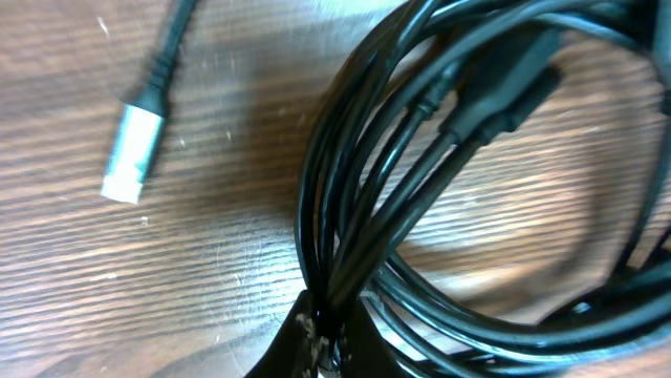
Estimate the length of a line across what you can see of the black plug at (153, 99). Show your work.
Real size ≈ 1.0 cm
Endpoints: (132, 93), (168, 104)
Size in the image = √((168 - 132)² + (104 - 93)²) = 38 px
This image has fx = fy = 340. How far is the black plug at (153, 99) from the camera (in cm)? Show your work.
Depth = focal length × real size / size in the image = 340 × 1.0 / 38 = 8.9 cm
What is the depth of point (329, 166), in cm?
9.5
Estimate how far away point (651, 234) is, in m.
0.12
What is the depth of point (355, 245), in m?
0.09
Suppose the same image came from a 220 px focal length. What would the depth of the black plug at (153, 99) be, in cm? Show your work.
Depth = focal length × real size / size in the image = 220 × 1.0 / 38 = 5.8 cm
